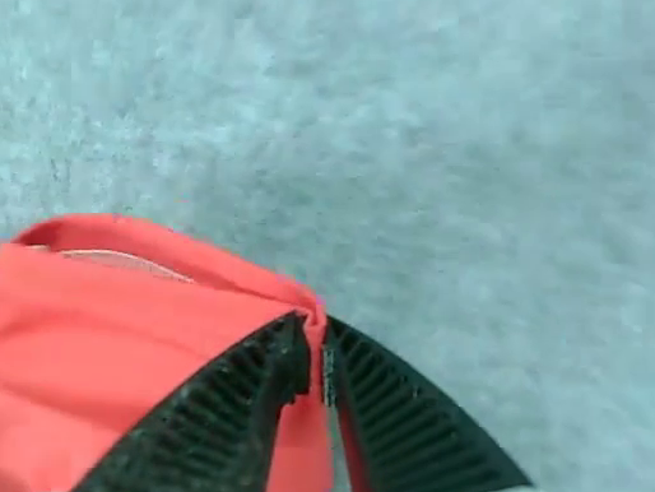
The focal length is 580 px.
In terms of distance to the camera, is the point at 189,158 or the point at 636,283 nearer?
the point at 189,158

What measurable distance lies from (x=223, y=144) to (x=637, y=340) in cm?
21.6

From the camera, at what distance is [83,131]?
0.24 meters

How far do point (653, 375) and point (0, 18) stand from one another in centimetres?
32.7

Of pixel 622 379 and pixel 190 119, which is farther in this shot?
pixel 622 379

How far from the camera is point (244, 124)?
243 millimetres

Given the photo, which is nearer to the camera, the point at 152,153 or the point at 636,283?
the point at 152,153

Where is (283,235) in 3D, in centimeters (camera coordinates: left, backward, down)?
(1.9, -24.9, -0.5)

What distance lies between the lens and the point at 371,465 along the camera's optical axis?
9.0 centimetres

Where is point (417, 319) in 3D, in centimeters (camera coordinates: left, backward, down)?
(-4.0, -25.9, 3.3)

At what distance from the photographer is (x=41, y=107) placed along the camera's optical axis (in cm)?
23.4

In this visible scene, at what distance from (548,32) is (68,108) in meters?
0.21

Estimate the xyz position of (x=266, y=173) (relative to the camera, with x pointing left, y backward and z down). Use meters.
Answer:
(0.025, -0.246, -0.030)

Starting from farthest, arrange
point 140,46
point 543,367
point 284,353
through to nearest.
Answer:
1. point 543,367
2. point 140,46
3. point 284,353

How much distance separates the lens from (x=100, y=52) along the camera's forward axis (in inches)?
9.25

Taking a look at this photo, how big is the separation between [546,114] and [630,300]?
99 millimetres

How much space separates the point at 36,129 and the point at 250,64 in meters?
0.09

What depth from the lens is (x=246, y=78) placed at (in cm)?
24.2

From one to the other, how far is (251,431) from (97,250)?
0.12m

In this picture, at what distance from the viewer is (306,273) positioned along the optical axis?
0.824 ft

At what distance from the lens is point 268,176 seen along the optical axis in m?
0.25

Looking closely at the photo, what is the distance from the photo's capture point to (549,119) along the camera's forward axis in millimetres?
263

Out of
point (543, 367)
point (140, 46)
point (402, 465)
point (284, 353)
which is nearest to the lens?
point (402, 465)
